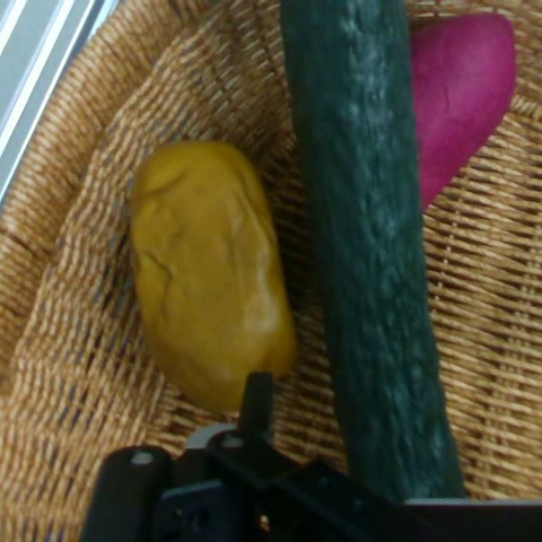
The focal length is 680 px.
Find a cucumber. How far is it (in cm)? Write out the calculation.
Pixel: (370, 260)
Endpoints: (316, 255), (423, 242)
Span in the image = √((423 - 316)² + (255 - 242)²) = 108 px
Real span ≈ 3.2 cm
Distance = focal length × real span / span in the image = 680 × 3.2 / 108 = 20.1 cm
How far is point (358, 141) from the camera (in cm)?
19.1
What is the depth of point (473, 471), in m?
0.240
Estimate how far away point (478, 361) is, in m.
0.249
